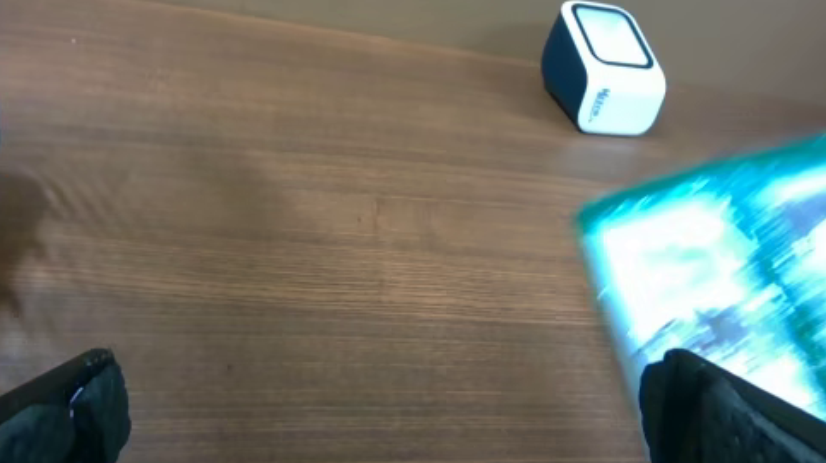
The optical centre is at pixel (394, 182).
(1) pos of the white barcode scanner relative to cam, x right, y down, z forward, in m
Solution: 0.190, -0.103, 0.505
